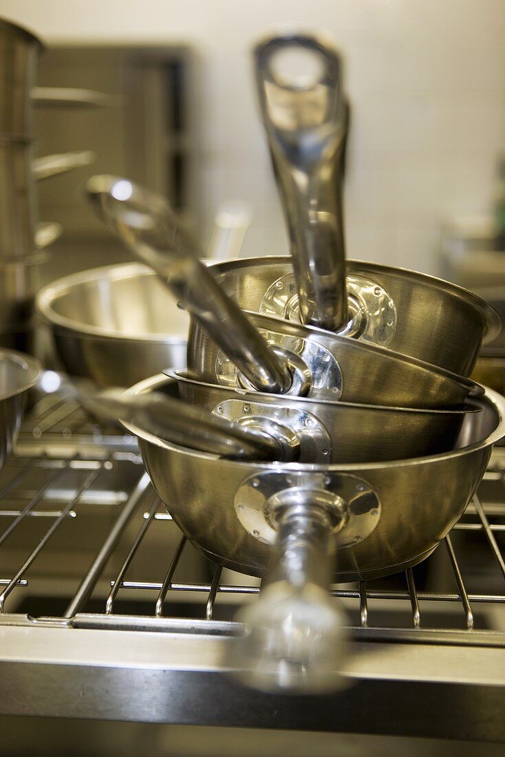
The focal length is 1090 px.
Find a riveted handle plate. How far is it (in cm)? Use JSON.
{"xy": [325, 482], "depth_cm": 61.7}
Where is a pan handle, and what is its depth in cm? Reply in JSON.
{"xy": [307, 164], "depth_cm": 56.3}
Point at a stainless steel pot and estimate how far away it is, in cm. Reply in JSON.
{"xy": [239, 333], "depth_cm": 61.5}
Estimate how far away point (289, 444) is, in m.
0.655
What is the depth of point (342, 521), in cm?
63.4
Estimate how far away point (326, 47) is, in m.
0.550
